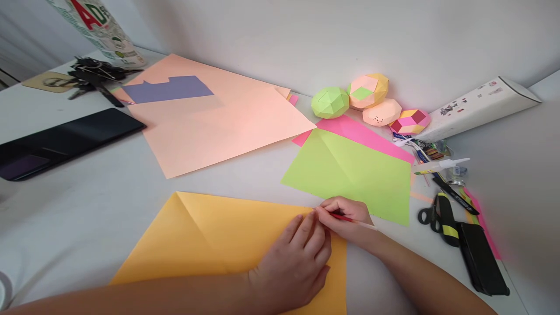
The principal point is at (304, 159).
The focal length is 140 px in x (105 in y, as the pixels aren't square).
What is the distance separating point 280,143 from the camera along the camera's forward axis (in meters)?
0.316

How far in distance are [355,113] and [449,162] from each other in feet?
0.926

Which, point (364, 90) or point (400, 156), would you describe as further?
point (400, 156)

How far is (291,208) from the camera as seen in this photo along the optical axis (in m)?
0.249

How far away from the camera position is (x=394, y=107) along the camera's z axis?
0.351 m

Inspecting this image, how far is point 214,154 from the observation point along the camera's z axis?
25.4cm

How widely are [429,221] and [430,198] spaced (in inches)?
3.06

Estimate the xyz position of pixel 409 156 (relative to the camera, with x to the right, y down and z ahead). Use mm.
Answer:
(303, -12, 402)

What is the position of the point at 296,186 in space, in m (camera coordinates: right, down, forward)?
(-0.015, 0.072, 0.272)

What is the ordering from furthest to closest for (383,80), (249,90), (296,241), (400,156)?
(400,156) → (249,90) → (383,80) → (296,241)

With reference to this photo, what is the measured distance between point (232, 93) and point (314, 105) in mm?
198

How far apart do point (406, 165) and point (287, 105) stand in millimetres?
374

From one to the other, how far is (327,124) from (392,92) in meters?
0.230

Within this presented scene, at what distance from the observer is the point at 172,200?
0.709ft

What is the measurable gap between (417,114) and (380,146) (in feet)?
0.456

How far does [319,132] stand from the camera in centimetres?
35.3

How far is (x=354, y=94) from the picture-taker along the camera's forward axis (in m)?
0.323

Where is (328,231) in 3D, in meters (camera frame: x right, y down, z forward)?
(0.041, 0.167, 0.242)

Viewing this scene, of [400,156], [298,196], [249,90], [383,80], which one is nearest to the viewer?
[298,196]

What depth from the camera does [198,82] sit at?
0.323 metres

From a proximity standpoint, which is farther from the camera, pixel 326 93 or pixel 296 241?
pixel 326 93

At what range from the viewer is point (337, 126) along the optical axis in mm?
380
